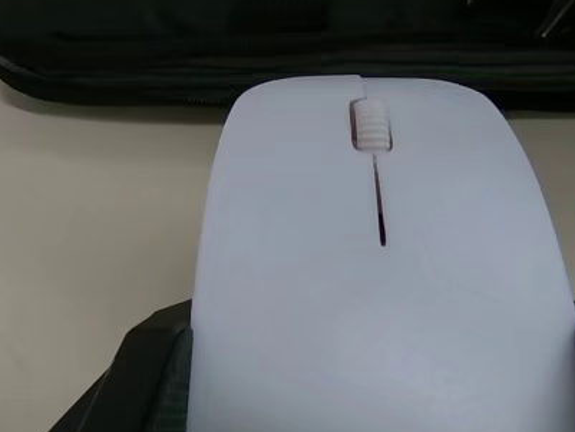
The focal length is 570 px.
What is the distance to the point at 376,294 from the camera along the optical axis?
7.8 centimetres

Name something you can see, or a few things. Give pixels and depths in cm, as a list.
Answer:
- mouse [382, 388]: 7.0 cm

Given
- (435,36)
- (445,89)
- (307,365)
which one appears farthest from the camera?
(435,36)

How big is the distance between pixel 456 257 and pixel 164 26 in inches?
6.63

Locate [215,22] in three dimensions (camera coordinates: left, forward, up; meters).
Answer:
(0.026, 0.214, 0.070)

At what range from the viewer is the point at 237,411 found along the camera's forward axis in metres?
0.071

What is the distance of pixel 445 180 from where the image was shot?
9.2 cm

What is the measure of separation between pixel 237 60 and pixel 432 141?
0.122 m

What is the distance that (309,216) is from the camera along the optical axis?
0.284ft

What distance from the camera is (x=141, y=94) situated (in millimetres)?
212

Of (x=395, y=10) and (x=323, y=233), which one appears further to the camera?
(x=395, y=10)

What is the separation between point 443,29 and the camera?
19.6 cm

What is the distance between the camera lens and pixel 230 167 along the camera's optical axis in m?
0.096

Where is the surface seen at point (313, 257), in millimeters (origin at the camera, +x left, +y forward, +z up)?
(-4, 82, -6)

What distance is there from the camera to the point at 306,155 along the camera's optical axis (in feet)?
0.314

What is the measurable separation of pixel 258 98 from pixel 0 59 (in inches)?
6.06

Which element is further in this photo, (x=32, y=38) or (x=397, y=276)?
(x=32, y=38)

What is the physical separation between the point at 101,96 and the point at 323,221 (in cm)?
15.6
